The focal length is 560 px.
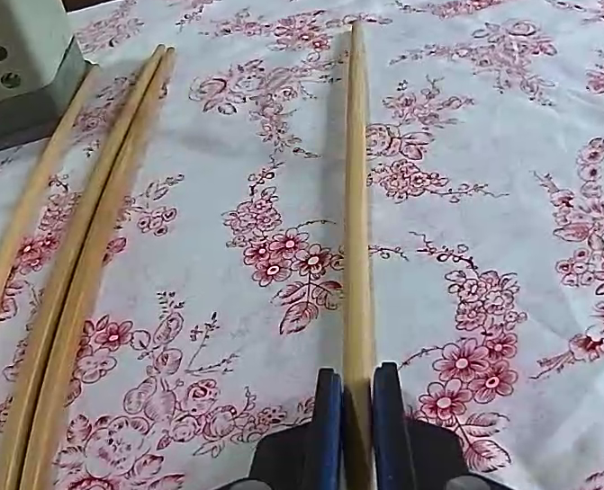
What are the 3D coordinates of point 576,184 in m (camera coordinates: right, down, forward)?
(0.089, -0.020, 0.165)

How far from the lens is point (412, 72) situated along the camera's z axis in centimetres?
21.8

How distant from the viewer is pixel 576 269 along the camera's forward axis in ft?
0.469

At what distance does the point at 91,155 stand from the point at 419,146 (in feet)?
0.420

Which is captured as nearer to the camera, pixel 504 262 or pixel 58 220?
pixel 504 262

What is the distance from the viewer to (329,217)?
17.0cm

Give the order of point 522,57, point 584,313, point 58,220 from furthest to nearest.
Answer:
point 522,57, point 58,220, point 584,313

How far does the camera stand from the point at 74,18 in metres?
0.316

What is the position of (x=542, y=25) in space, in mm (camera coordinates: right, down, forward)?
(114, -108, 237)

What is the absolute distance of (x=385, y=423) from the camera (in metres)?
0.094

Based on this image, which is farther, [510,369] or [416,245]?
[416,245]

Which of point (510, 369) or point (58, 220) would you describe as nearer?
point (510, 369)

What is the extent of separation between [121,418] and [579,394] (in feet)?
0.377

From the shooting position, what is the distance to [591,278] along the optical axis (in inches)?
5.51

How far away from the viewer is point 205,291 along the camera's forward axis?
157 mm

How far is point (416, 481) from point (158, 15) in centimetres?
28.6

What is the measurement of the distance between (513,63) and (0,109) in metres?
0.224

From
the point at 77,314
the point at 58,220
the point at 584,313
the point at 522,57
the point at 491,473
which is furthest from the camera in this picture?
the point at 522,57

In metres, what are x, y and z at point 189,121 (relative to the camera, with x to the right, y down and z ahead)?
(-0.045, -0.049, 0.215)

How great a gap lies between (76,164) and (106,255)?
57mm

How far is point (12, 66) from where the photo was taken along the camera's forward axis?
0.201 metres

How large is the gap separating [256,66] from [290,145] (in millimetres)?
62

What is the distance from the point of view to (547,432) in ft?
0.374
